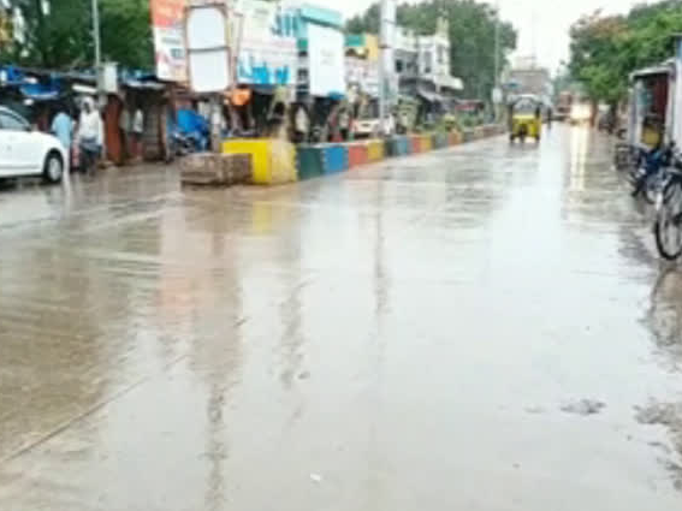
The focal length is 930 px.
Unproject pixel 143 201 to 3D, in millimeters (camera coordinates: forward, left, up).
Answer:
(15140, 3224, 886)

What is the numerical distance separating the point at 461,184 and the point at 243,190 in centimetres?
454

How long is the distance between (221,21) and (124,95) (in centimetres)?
963

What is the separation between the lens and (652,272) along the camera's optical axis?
868 centimetres

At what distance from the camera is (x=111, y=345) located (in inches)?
237

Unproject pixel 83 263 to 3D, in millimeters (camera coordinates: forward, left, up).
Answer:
(9040, 2508, -81)

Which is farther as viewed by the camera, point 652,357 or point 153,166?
point 153,166

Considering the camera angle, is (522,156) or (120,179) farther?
(522,156)

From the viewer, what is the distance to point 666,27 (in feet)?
99.6

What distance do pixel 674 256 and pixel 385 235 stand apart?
10.8ft

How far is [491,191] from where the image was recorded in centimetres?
1662

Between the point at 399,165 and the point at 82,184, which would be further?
the point at 399,165

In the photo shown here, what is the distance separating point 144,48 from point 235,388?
28577mm

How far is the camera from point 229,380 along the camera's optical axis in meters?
5.25

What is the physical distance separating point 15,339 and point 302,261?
3486mm

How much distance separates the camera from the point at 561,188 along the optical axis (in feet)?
57.7

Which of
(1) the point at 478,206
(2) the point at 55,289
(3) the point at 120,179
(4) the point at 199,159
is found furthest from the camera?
(3) the point at 120,179

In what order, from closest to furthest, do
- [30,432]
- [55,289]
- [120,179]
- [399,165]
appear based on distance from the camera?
[30,432]
[55,289]
[120,179]
[399,165]

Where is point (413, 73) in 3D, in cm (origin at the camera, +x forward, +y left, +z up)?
(6253, -490, 1232)

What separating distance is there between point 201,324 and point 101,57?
26.5m

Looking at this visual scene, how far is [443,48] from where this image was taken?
6880cm

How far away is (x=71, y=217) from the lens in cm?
1295

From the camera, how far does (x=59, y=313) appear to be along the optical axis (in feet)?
22.7
